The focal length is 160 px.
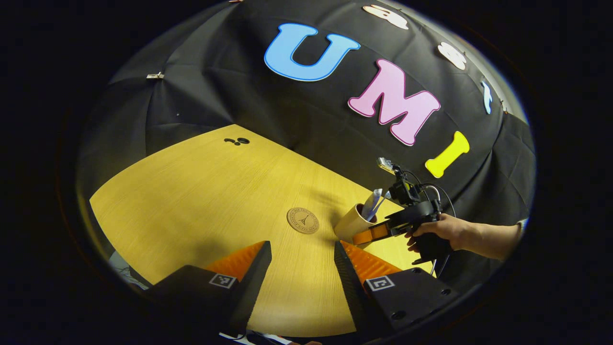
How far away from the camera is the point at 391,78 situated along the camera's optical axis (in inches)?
16.20

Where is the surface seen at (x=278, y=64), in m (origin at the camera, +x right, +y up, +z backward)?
(-0.109, 0.491, -0.435)

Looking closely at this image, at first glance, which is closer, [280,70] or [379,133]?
[280,70]

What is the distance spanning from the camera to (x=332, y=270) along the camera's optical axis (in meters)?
0.268

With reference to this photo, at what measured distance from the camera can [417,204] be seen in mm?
227

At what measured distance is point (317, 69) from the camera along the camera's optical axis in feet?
1.465

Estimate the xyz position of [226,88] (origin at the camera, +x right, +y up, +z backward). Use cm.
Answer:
(-36.9, 45.6, -52.4)

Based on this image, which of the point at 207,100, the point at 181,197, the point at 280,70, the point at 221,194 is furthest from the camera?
the point at 207,100

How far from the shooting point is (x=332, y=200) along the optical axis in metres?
0.518

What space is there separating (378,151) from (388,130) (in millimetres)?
118

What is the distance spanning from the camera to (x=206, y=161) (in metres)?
0.374

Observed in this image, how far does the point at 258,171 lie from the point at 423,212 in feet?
1.480

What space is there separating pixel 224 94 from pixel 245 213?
626mm

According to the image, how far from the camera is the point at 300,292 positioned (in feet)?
0.656

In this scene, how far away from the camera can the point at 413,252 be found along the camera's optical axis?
1.391ft

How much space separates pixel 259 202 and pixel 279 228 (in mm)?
90

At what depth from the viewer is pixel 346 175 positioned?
2.495ft

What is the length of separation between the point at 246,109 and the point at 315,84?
34.5 centimetres

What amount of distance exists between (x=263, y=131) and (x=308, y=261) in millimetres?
647

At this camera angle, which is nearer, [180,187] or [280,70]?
[180,187]

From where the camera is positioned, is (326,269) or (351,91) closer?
(326,269)

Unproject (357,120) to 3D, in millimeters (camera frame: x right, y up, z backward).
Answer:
(207, 257, -564)

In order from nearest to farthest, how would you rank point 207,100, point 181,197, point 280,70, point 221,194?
point 181,197
point 221,194
point 280,70
point 207,100
